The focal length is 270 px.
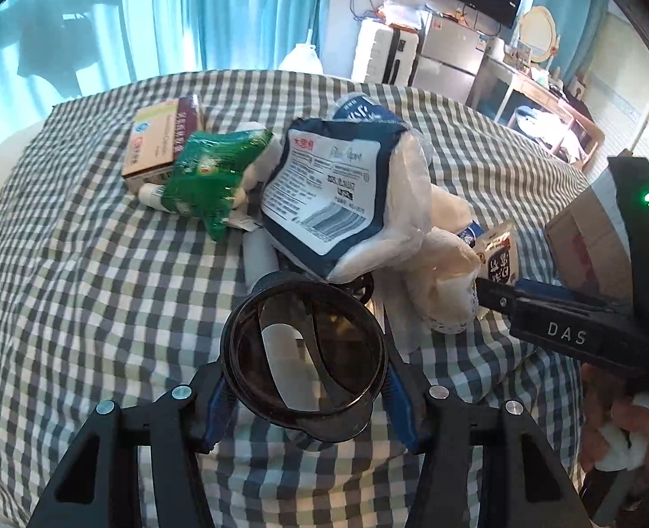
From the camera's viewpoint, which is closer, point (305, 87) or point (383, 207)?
point (383, 207)

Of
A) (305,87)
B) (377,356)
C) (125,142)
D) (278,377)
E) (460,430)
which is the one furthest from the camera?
(305,87)

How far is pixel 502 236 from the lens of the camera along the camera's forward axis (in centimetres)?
17.6

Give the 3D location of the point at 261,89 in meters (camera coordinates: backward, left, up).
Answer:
(-0.276, 0.074, 0.213)

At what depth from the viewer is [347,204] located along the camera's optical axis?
0.13 meters

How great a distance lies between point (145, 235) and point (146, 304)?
0.06 meters

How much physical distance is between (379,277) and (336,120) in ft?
0.34

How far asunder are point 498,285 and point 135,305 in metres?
0.23

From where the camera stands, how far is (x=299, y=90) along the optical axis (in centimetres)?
28.3

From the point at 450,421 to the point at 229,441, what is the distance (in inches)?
4.53

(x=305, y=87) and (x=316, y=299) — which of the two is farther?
(x=305, y=87)

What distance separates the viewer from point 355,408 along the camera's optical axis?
0.276 ft

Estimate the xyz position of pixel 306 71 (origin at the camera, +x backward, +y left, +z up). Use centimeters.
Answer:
(-114.3, 7.8, 98.5)

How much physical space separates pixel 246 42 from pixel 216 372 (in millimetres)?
2074

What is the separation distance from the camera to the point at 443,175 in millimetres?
252

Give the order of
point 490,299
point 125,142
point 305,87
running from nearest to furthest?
point 490,299, point 125,142, point 305,87

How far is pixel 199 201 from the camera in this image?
0.521ft

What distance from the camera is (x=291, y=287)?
0.366ft

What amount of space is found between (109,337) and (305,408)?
0.439 feet

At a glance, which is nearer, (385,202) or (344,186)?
(385,202)

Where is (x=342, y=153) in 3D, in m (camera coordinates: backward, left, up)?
(-0.136, -0.010, 0.058)

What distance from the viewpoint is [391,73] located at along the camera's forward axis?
1228 millimetres

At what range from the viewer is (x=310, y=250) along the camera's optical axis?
0.13 meters
